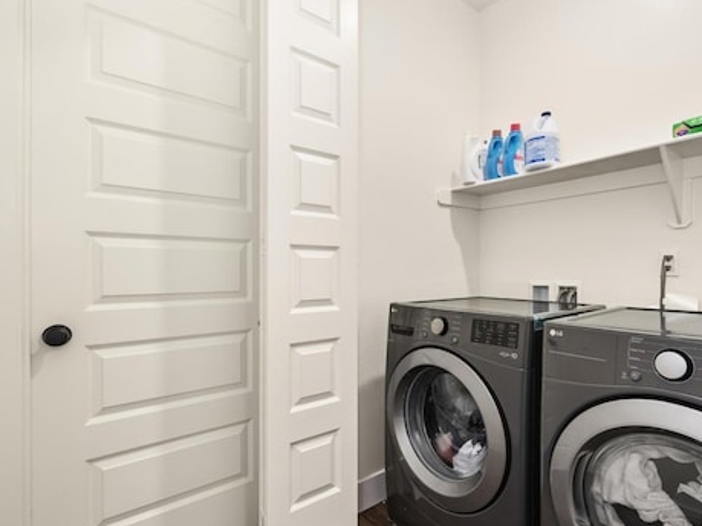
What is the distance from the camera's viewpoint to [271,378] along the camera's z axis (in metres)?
1.30

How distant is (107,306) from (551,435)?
1.35 metres

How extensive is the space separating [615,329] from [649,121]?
105cm

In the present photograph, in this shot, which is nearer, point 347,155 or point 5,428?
point 5,428

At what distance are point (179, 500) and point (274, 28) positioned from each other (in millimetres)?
1627

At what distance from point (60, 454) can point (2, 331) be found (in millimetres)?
384

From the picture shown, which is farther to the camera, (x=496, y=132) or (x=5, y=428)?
(x=496, y=132)

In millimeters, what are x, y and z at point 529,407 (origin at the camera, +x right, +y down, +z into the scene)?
(541, 434, 1068)

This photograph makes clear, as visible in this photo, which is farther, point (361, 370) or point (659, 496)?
point (361, 370)

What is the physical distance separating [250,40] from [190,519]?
174 cm

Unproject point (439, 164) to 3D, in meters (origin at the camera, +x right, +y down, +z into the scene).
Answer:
(0.47, -0.51, 1.94)

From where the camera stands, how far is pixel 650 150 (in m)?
1.22

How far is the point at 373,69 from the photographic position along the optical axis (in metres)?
1.76

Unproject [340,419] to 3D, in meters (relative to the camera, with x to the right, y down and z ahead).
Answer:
(-0.03, 0.60, 1.45)

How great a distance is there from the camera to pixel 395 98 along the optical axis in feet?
5.96

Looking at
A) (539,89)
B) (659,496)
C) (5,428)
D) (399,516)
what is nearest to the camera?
(659,496)

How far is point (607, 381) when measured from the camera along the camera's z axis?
86 centimetres

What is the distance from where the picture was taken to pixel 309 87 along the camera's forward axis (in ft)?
4.63

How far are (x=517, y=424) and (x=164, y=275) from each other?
1.22m

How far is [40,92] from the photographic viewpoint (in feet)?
3.94

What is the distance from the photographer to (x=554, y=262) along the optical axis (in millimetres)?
1702

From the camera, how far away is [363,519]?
160 centimetres

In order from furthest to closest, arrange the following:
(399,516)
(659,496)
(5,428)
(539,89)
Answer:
(539,89)
(399,516)
(5,428)
(659,496)
